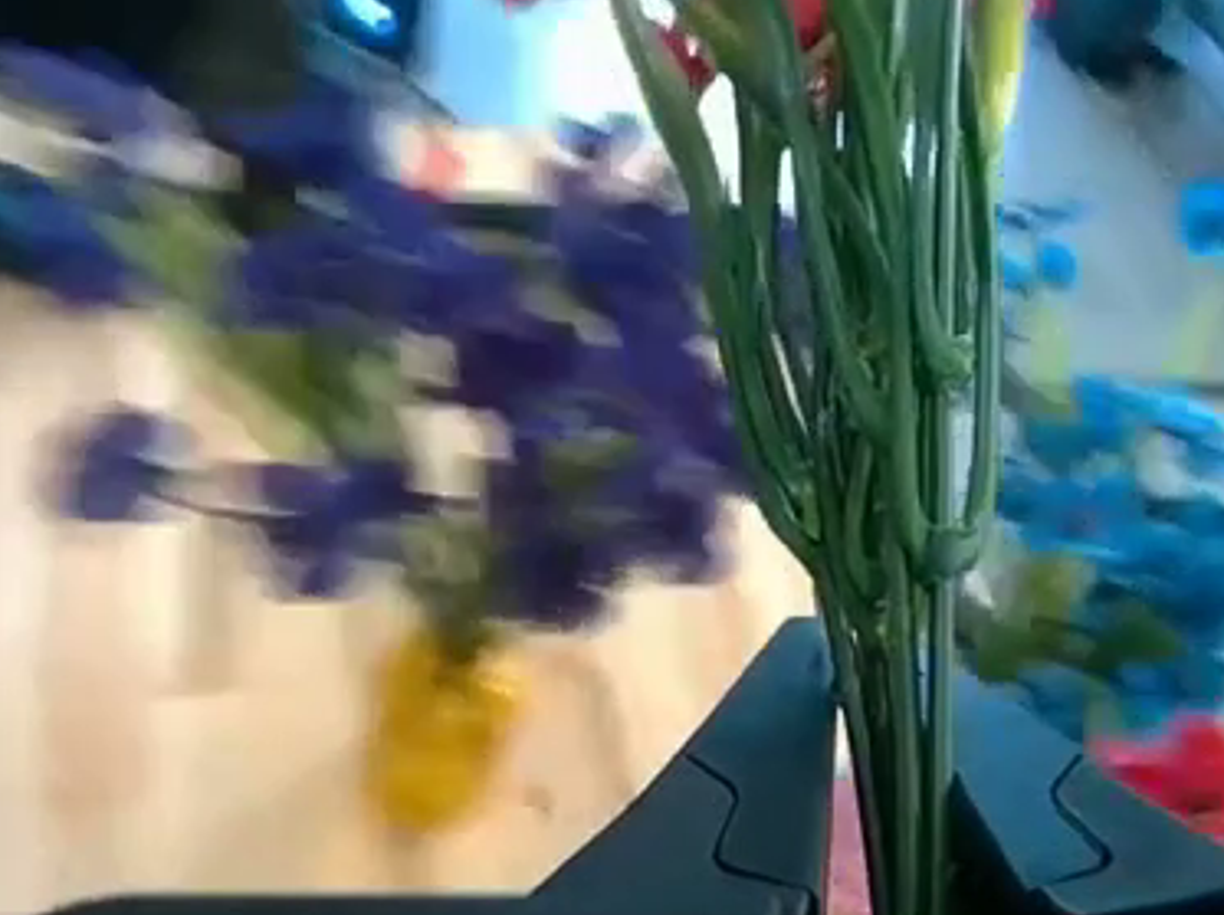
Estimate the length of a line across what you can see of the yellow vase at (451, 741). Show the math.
Physical size ≈ 5.6 cm
Edge pixels: (375, 714), (498, 759)
Size in the image = √((498 − 375)² + (759 − 714)²) = 131 px
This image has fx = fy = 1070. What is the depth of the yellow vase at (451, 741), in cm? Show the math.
Depth = focal length × physical size ÷ size in the image = 1070 × 5.6 ÷ 131 = 45.7 cm
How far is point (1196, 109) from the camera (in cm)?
357.9
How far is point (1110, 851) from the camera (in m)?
0.06
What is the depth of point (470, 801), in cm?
49.4
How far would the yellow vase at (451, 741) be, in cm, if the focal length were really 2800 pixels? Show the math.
Depth = focal length × physical size ÷ size in the image = 2800 × 5.6 ÷ 131 = 119.7 cm
